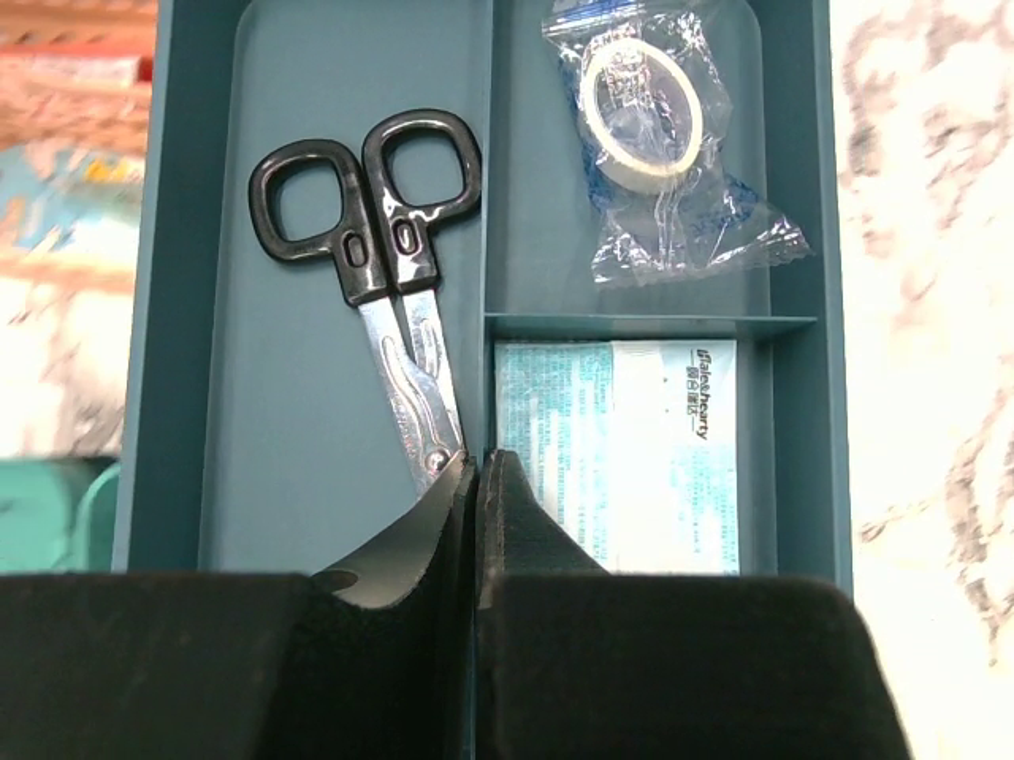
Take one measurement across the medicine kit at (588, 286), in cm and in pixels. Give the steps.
Real size ≈ 16.0 cm
Edge pixels: (137, 276), (840, 293)
Size in pixels = √((840 − 137)² + (293 − 276)²) = 703 px
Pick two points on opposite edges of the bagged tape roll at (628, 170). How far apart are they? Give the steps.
Real size ≈ 2.8 cm
Edge pixels: (590, 131), (697, 97)
Size in pixels = √((697 − 590)² + (131 − 97)²) = 112 px
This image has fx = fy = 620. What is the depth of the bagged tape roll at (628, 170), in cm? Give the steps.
Distance from the camera = focal length × real size ÷ size in pixels = 620 × 2.8 ÷ 112 = 15.5 cm
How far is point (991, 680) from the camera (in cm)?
29.0
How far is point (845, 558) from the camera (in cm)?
13.3
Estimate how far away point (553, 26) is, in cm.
16.0
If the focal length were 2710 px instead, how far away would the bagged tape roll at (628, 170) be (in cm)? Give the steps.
Distance from the camera = focal length × real size ÷ size in pixels = 2710 × 2.8 ÷ 112 = 67.7 cm
